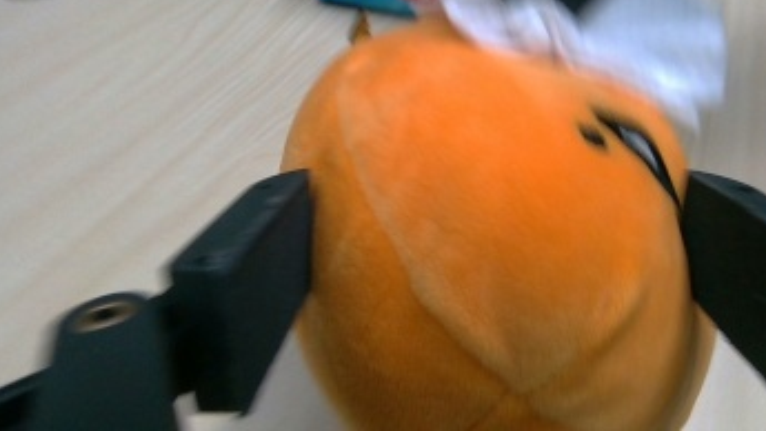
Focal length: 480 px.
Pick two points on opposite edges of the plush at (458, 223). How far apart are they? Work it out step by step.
Actual size ~ 6.6 cm
Endpoints: (314, 223), (678, 223)
Size in the image = 678 - 314 = 364 px
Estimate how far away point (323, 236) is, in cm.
8.5
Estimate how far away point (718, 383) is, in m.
0.161
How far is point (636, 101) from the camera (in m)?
0.112
